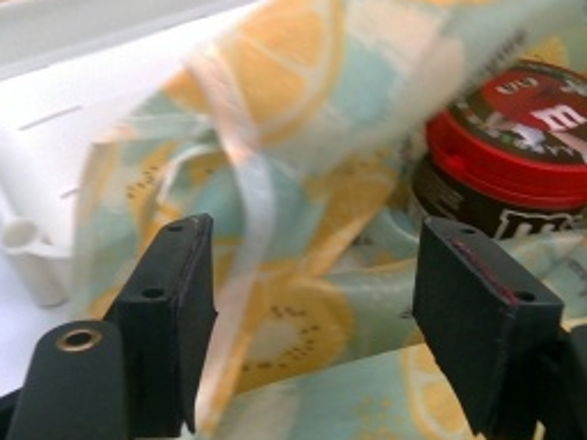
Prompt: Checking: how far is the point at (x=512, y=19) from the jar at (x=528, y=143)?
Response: about 3.7 centimeters

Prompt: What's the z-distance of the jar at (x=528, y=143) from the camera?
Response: about 15.5 centimeters

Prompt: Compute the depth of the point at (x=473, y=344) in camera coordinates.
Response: about 7.8 centimeters

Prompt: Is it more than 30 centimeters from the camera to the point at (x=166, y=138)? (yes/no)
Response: no

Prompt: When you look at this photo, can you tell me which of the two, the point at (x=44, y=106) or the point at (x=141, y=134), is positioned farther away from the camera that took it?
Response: the point at (x=44, y=106)

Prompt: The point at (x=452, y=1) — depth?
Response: about 13.9 centimeters

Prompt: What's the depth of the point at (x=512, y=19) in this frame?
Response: about 14.3 centimeters

